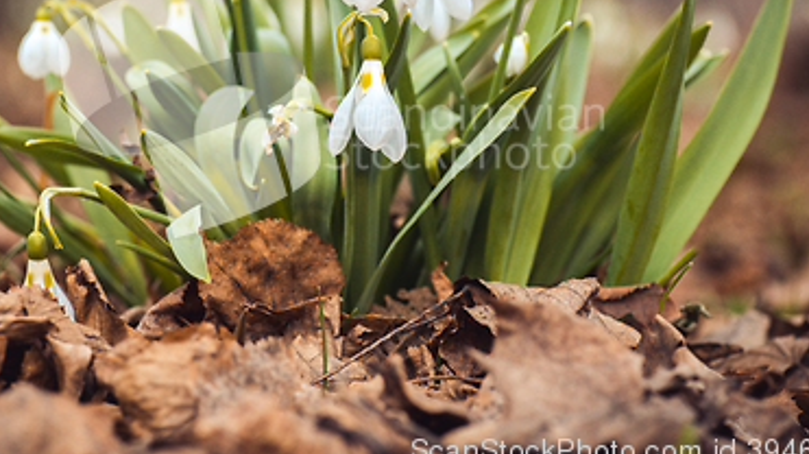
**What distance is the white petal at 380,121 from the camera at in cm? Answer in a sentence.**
Its depth is about 19.2 centimetres.

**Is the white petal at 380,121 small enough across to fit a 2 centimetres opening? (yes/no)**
yes

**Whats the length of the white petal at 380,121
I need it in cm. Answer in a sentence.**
I make the white petal at 380,121 about 2.1 centimetres.

